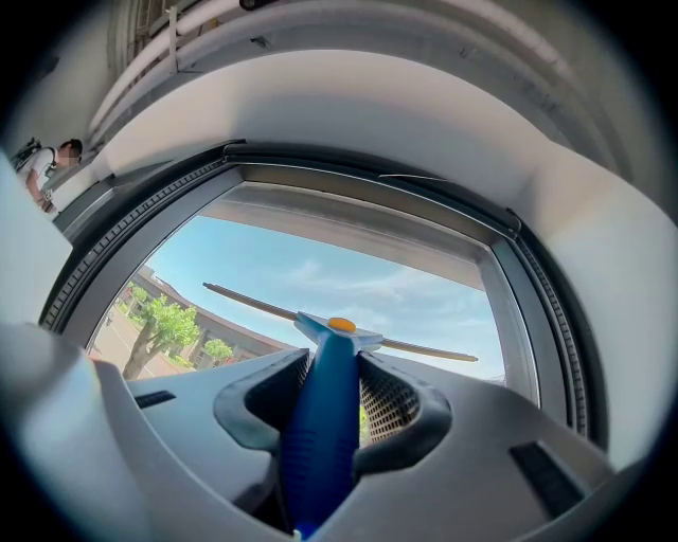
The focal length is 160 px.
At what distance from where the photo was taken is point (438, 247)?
0.408 m

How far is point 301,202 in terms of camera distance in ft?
1.402

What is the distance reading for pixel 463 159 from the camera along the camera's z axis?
29.0cm

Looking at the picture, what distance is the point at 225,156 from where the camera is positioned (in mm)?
313

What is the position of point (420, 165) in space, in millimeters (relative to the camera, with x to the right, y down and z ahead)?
(215, -280, 342)

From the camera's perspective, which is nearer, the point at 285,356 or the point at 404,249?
the point at 285,356

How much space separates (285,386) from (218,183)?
0.468 metres

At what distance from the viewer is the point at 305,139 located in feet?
1.165

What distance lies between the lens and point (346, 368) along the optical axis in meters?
0.084

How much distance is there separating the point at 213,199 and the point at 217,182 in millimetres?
45

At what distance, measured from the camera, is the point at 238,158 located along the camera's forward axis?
307 millimetres

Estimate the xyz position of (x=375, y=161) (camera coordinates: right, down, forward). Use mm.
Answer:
(83, -242, 300)

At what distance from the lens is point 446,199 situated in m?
0.280
